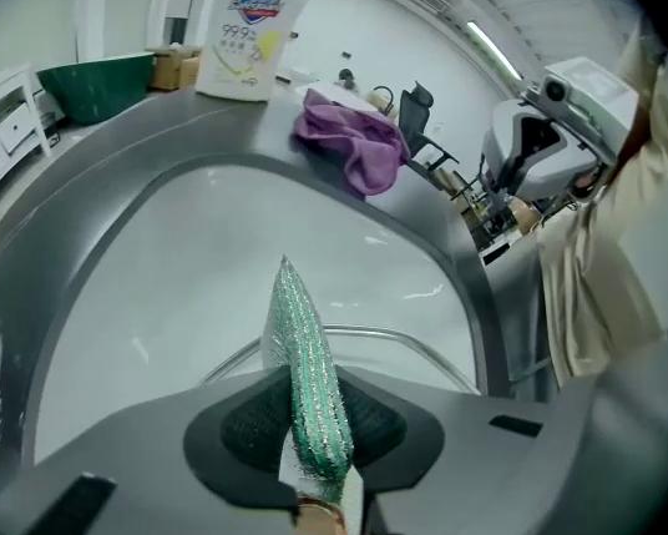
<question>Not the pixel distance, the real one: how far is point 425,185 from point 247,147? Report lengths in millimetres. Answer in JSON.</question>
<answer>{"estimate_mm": 289}</answer>
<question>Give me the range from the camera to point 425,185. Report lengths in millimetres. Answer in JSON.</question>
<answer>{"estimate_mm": 301}</answer>
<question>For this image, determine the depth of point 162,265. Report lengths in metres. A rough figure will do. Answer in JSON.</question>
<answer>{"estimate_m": 0.08}</answer>
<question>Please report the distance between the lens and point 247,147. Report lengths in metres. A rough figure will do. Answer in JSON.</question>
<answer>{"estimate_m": 0.13}</answer>
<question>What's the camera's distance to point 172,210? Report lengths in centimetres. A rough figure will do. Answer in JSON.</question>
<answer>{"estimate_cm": 9}</answer>
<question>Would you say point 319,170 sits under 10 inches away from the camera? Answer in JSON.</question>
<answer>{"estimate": true}</answer>
